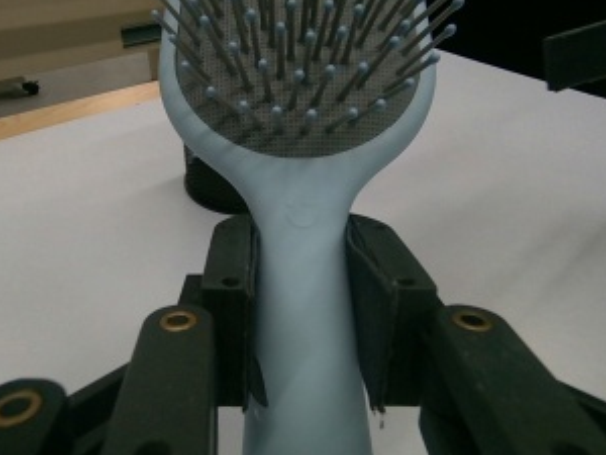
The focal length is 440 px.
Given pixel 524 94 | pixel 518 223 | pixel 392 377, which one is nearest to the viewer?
pixel 392 377

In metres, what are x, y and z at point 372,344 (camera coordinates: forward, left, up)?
(0.077, -0.012, -0.020)

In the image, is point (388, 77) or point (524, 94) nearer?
point (388, 77)

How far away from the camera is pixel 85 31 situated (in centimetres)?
125.9

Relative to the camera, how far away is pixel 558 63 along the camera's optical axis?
21.3 centimetres

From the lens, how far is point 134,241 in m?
0.251

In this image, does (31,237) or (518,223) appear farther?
(518,223)

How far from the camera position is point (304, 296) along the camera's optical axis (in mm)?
82

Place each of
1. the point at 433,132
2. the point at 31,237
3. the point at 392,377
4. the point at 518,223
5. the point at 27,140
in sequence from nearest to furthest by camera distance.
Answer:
the point at 392,377 < the point at 31,237 < the point at 518,223 < the point at 27,140 < the point at 433,132

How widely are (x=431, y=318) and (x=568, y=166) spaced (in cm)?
35.7

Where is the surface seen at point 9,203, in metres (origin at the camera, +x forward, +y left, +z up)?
(0.269, 0.194, 0.016)

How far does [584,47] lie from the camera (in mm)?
207

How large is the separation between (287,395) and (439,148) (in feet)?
1.088

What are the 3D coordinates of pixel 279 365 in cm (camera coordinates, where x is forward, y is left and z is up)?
(8.0, 0.4, -2.5)

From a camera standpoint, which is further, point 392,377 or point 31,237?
point 31,237

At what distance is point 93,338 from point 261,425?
5.80 inches

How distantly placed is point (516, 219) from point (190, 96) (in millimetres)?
270

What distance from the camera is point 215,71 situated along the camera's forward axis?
3.32 inches

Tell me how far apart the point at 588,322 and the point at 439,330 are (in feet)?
0.698

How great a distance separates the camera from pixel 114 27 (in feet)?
4.292

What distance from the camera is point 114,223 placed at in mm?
263

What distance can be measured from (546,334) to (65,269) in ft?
0.818

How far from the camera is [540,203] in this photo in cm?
32.1
